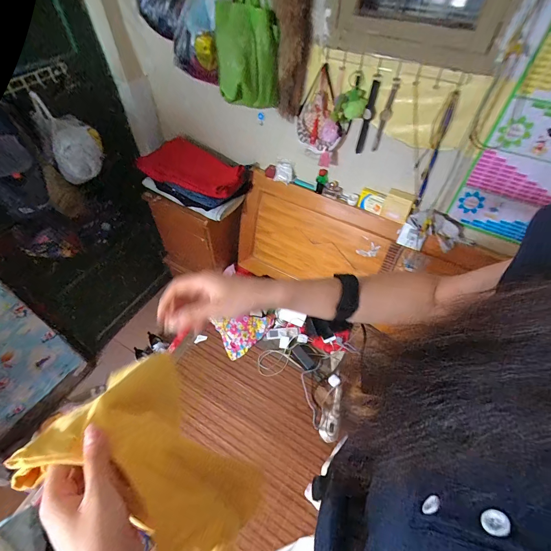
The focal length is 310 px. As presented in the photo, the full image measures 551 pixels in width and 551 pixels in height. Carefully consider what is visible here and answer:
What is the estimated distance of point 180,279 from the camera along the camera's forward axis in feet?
1.286

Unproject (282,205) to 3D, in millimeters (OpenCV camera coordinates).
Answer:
(31, -314, 1364)

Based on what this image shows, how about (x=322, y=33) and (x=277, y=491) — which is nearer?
(x=322, y=33)

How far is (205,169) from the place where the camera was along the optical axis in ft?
4.470

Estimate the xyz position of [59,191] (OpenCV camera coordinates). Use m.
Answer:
(-0.933, -0.363, 1.321)

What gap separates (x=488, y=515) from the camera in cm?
15.7

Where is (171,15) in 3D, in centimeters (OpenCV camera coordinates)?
(-35.1, -87.5, 102.8)

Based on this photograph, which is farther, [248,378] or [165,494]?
[248,378]

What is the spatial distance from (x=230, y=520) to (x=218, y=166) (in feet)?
4.256

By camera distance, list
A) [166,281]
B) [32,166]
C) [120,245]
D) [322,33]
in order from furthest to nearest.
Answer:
1. [166,281]
2. [120,245]
3. [32,166]
4. [322,33]

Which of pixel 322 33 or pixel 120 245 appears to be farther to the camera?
pixel 120 245

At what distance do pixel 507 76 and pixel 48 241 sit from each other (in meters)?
1.543

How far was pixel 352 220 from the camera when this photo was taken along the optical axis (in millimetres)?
1228

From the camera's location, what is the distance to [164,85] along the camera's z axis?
4.412 feet

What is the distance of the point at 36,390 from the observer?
4.897ft

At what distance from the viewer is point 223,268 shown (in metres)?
1.641

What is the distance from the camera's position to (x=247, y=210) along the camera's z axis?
146.0 centimetres

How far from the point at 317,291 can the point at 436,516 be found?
240mm

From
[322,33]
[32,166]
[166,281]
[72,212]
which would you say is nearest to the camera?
[322,33]

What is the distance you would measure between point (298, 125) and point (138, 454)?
1.124m

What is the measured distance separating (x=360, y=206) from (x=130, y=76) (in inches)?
44.80

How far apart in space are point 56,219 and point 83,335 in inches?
30.32

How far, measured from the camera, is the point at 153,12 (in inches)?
39.97
